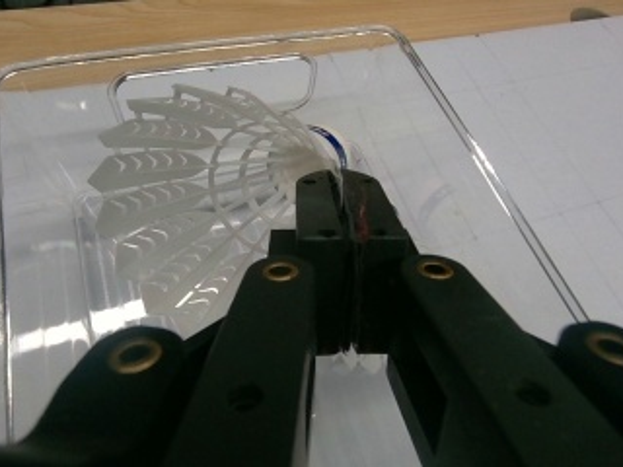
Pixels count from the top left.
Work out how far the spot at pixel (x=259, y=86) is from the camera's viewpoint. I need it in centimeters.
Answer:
roughly 25.6 cm
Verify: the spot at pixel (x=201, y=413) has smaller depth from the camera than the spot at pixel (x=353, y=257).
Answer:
yes
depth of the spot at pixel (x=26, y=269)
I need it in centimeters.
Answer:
roughly 18.5 cm
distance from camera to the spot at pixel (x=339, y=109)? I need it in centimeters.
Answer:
roughly 25.8 cm
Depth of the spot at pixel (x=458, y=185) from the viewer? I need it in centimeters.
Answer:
roughly 24.5 cm
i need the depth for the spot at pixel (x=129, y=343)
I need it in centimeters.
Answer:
roughly 6.3 cm
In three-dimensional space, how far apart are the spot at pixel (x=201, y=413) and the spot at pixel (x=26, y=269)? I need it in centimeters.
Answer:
roughly 17.6 cm
